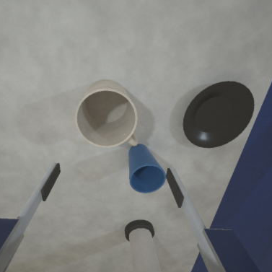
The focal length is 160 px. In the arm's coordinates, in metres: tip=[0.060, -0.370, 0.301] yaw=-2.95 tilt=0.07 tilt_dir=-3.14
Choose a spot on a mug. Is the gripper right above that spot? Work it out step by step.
Mug: at (107, 115)
Where the gripper would land: (109, 107)
Error right in the picture ≈ -0.004 m
Error up in the picture ≈ -0.017 m
Picture right, in the arm's axes = (cos(yaw), sin(yaw)) = (cos(-2.95), sin(-2.95)) = (-0.982, -0.190)
Picture up, in the arm's axes = (-sin(yaw), cos(yaw)) = (0.190, -0.982)
Move = error right · picture right + error up · picture up = -0.004 · (-0.982, -0.190) + (-0.017) · (0.190, -0.982) = (0.001, 0.017) m
Target = tip + move = (0.060, -0.370) + (0.001, 0.017) = (0.061, -0.353) m
Length of the move = √(0.001² + 0.017²) = 0.017 m
Lined up (within 0.02 m)? 0.017 < 0.02, so yes
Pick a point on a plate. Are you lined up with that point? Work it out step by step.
Plate: at (218, 114)
Where the gripper would land: (109, 107)
Error right in the picture ≈ 0.232 m
Error up in the picture ≈ -0.009 m
Picture right, in the arm's axes = (cos(yaw), sin(yaw)) = (cos(-2.95), sin(-2.95)) = (-0.982, -0.190)
Picture up, in the arm's axes = (-sin(yaw), cos(yaw)) = (0.190, -0.982)
Move = error right · picture right + error up · picture up = 0.232 · (-0.982, -0.190) + (-0.009) · (0.190, -0.982) = (-0.230, -0.035) m
Target = tip + move = (0.060, -0.370) + (-0.230, -0.035) = (-0.170, -0.405) m
Length of the move = √((-0.230)² + (-0.035)²) = 0.233 m
Lined up (within 0.02 m)? 0.233 ≥ 0.02, so no
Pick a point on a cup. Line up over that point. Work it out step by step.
Cup: at (146, 174)
Where the gripper would land: (109, 107)
Error right in the picture ≈ 0.084 m
Error up in the picture ≈ -0.131 m
Picture right, in the arm's axes = (cos(yaw), sin(yaw)) = (cos(-2.95), sin(-2.95)) = (-0.982, -0.190)
Picture up, in the arm's axes = (-sin(yaw), cos(yaw)) = (0.190, -0.982)
Move = error right · picture right + error up · picture up = 0.084 · (-0.982, -0.190) + (-0.131) · (0.190, -0.982) = (-0.107, 0.113) m
Target = tip + move = (0.060, -0.370) + (-0.107, 0.113) = (-0.047, -0.257) m
Length of the move = √((-0.107)² + 0.113²) = 0.156 m
Lined up to begin with (within 0.02 m)? 0.156 ≥ 0.02, so no
